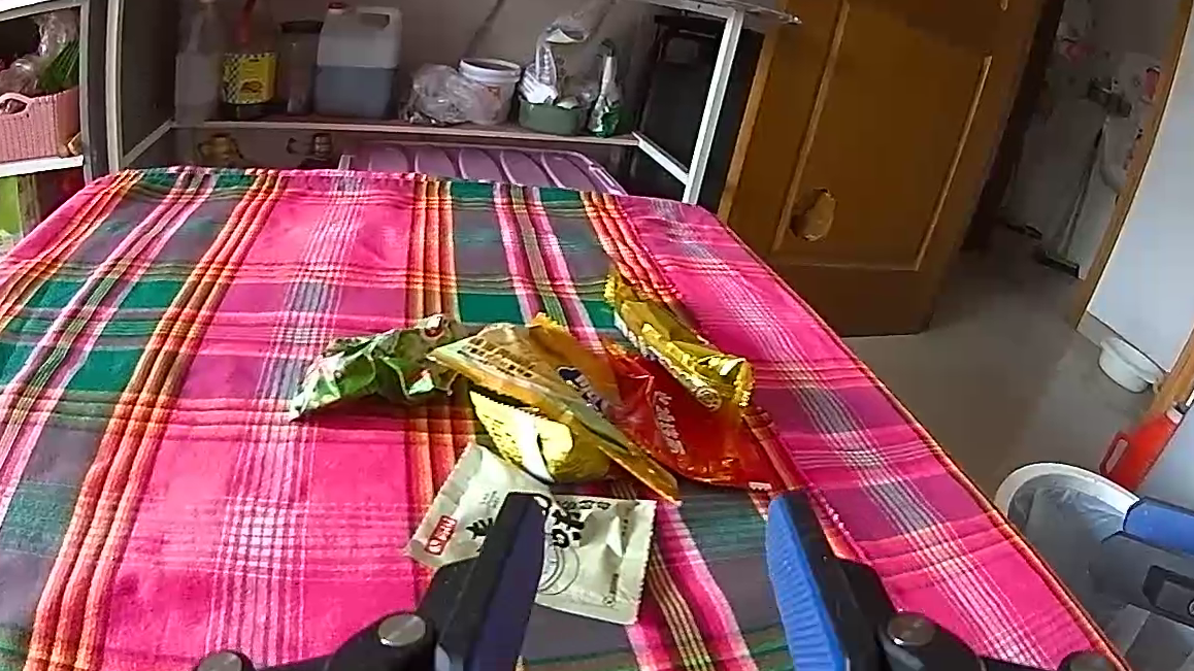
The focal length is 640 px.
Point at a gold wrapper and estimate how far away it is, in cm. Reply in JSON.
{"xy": [555, 451], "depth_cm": 22.3}
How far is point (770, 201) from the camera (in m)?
1.279
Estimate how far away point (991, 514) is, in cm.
28.9
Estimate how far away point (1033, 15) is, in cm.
126.5
